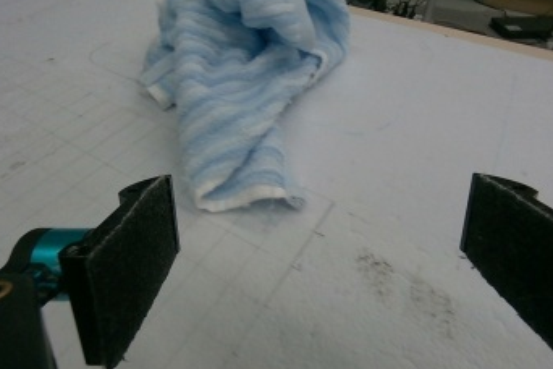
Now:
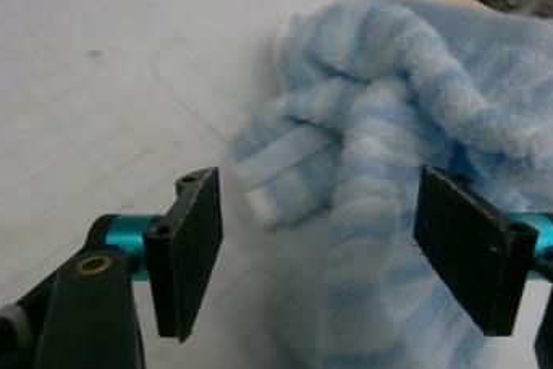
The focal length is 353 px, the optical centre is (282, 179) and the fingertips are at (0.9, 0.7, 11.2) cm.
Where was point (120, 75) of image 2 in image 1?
[69, 65]
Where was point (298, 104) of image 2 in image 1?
[167, 38]
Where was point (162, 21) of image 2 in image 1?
[94, 38]
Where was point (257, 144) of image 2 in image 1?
[149, 65]
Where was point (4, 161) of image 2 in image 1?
out of view
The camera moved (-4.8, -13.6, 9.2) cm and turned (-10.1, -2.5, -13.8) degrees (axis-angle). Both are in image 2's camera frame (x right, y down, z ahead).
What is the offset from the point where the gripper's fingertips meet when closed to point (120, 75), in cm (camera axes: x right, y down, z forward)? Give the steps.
Same point in image 1: (69, 65)
Lens distortion: small
With the camera's turn undone = (69, 65) rotated by (10.1, 2.5, 13.8) degrees = (114, -55)
Parallax in y = -55 - 75 = -130 px
Pixels from centre = -55 - 179 = -234 px
Depth = (focal length × move down - pixels from centre × move ahead) / parallax = (353 × (-13.6) - (-234) × 9.2) / (-130) = (-4800.8 - (-2152.8)) / (-130) = -2648 / (-130) = 20.4 cm
Right of the camera = (x - centre x) × depth / focal length = (120 - 282) × 20.4 / 353 = -9.4 cm
Down from the camera = (y - centre y) × depth / focal length = (75 - 179) × 20.4 / 353 = -6.0 cm
Offset = (right, down, depth) - fingertips = (-9.4, -6.0, 20.4) - (0.9, 0.7, 11.2) = (-10.3, -6.7, 9.2) cm
Between the fingers? no
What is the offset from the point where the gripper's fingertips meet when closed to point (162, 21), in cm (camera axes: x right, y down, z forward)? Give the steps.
Same point in image 1: (94, 38)
Lens distortion: small
With the camera's turn undone = (94, 38) rotated by (10.1, 2.5, 13.8) degrees = (145, -80)
Parallax in y = -80 - 21 = -101 px
Pixels from centre = -80 - 179 = -259 px
Depth = (focal length × move down - pixels from centre × move ahead) / parallax = (353 × (-13.6) - (-259) × 9.2) / (-101) = (-4800.8 - (-2382.8)) / (-101) = -2418 / (-101) = 23.9 cm
Right of the camera = (x - centre x) × depth / focal length = (162 - 282) × 23.9 / 353 = -8.1 cm
Down from the camera = (y - centre y) × depth / focal length = (21 - 179) × 23.9 / 353 = -10.7 cm
Offset = (right, down, depth) - fingertips = (-8.1, -10.7, 23.9) - (0.9, 0.7, 11.2) = (-9.0, -11.4, 12.7) cm
Between the fingers? no
